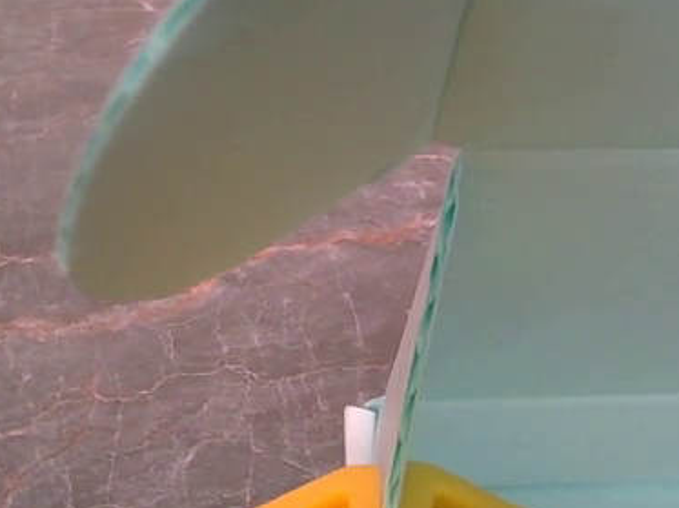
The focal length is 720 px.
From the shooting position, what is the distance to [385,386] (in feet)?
0.685

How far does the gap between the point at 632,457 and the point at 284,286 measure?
0.120m

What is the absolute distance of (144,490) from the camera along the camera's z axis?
0.187m

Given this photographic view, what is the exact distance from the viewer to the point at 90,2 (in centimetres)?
36.6

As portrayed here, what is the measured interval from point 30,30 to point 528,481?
1.014 ft

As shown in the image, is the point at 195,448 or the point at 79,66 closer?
the point at 195,448

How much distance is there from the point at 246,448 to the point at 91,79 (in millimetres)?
197

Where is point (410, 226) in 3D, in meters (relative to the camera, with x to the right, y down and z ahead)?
(0.026, -0.010, 0.256)

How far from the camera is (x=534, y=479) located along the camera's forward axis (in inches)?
6.51

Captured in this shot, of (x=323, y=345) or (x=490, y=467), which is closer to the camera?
(x=490, y=467)

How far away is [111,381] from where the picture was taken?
0.689 feet

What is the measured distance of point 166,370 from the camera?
213 mm

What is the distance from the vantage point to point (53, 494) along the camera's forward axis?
18.6cm

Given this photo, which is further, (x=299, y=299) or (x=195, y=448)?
(x=299, y=299)

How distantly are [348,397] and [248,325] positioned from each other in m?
0.041

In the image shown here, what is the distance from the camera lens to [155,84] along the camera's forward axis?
0.148 ft

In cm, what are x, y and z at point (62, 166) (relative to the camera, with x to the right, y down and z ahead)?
(-10.5, -3.3, 27.6)

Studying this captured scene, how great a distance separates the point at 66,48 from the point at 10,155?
8.0 cm

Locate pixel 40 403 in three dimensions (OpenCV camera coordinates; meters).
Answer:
(-0.083, 0.042, 0.205)

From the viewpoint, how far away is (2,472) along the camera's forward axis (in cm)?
19.0

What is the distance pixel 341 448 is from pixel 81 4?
10.96 inches

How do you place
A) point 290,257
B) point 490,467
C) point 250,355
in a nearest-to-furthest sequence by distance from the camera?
point 490,467
point 250,355
point 290,257

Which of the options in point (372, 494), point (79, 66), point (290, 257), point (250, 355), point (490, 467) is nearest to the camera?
point (372, 494)
